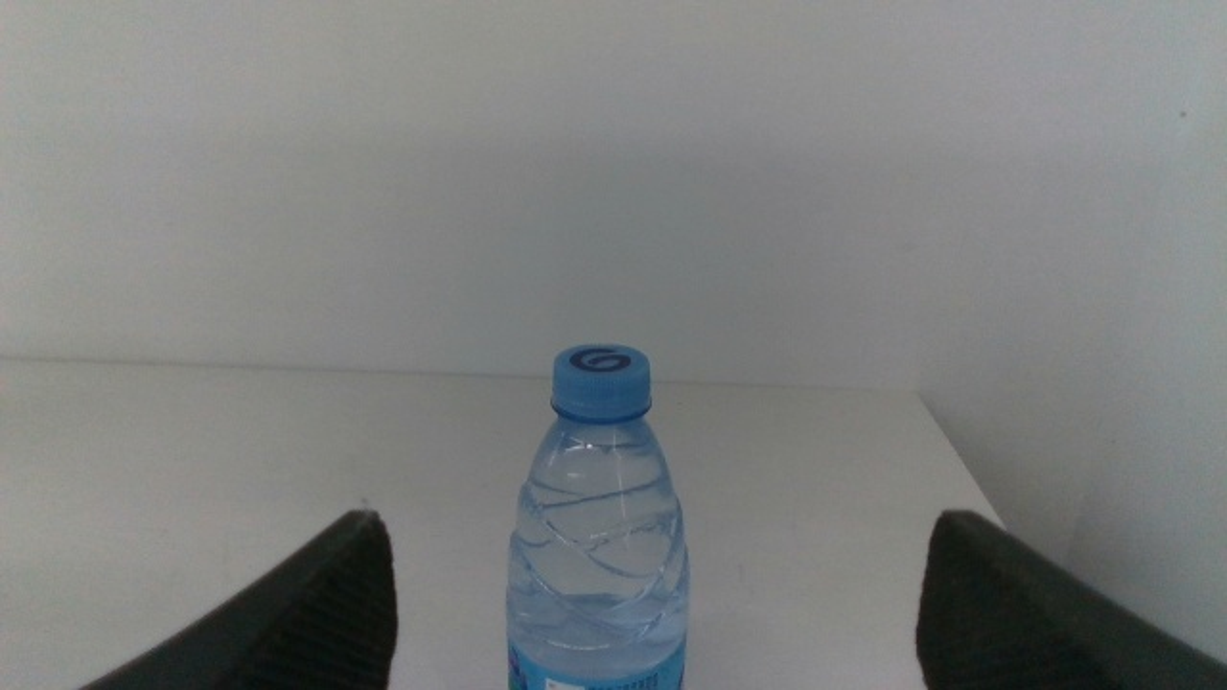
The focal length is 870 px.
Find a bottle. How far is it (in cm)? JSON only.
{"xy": [599, 566], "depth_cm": 26.9}
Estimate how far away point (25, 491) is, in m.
0.482
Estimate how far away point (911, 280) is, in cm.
62.4
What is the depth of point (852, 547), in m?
0.468
